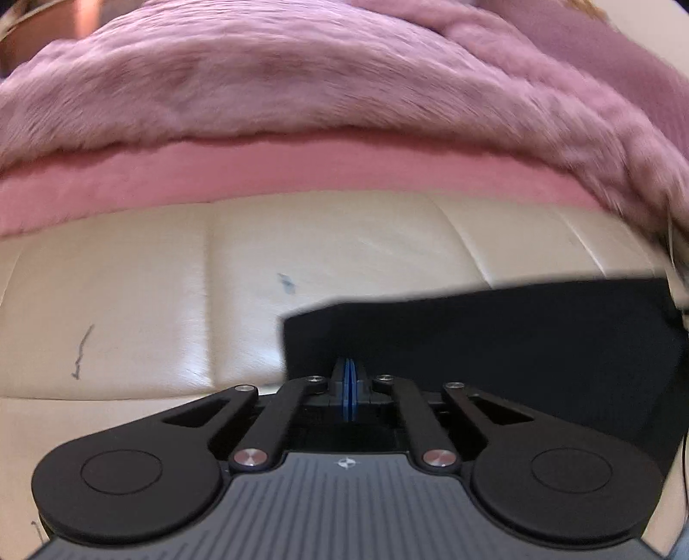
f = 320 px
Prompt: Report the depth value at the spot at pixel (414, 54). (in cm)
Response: 30.2 cm.

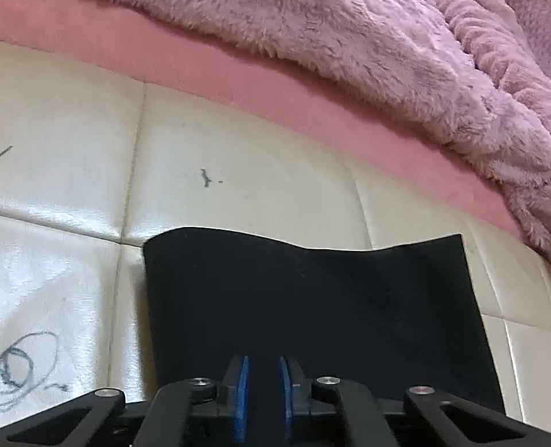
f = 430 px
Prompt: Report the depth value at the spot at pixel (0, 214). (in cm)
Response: 20.5 cm.

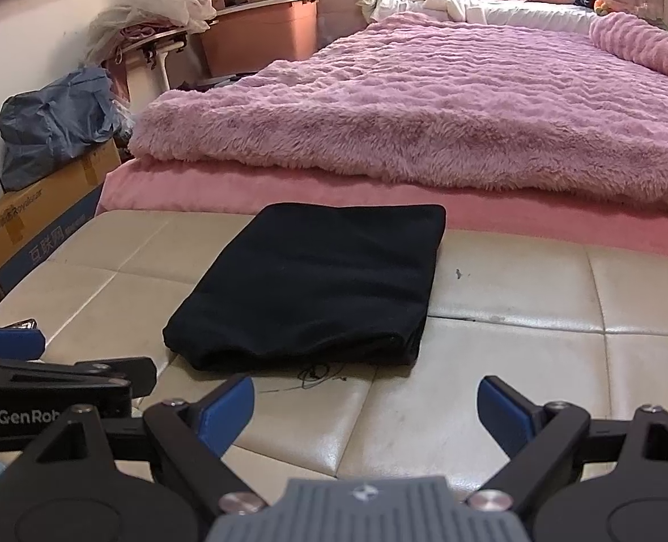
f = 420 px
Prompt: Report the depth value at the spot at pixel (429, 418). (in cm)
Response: 30.5 cm.

